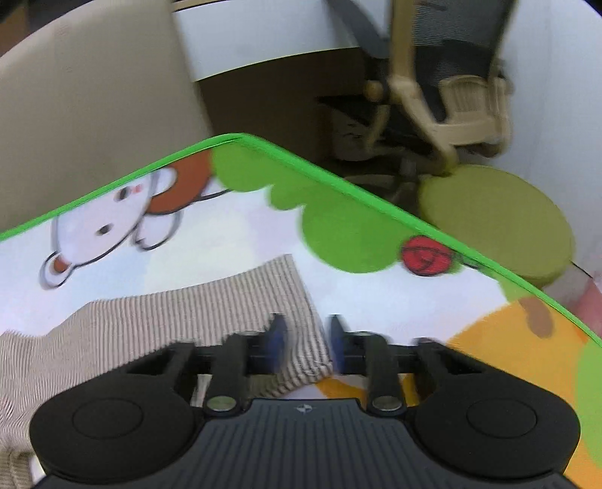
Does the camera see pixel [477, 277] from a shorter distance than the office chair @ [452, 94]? yes
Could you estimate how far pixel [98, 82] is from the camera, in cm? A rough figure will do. 23 cm
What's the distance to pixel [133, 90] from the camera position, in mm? 262 mm
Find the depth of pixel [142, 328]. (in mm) 140 mm
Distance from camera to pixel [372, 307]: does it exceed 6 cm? yes
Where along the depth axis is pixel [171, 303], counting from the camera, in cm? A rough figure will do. 15 cm
